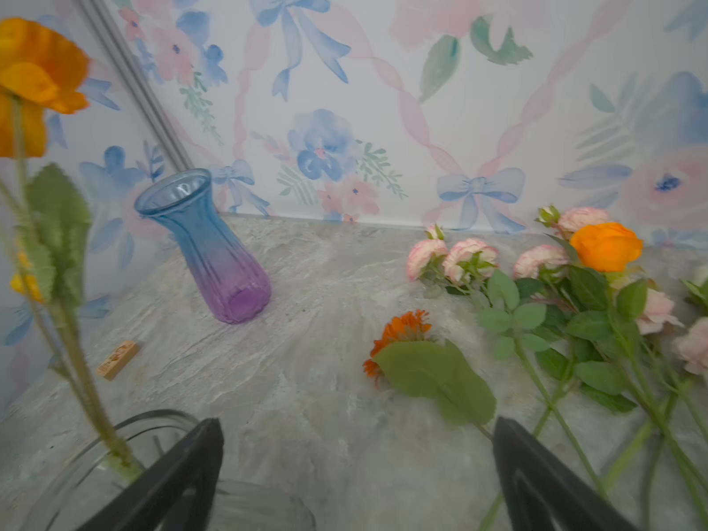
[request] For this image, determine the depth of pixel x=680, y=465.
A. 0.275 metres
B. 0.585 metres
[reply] A
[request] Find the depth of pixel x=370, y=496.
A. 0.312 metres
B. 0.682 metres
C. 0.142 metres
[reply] A
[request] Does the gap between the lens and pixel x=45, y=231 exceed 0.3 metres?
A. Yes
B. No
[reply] B
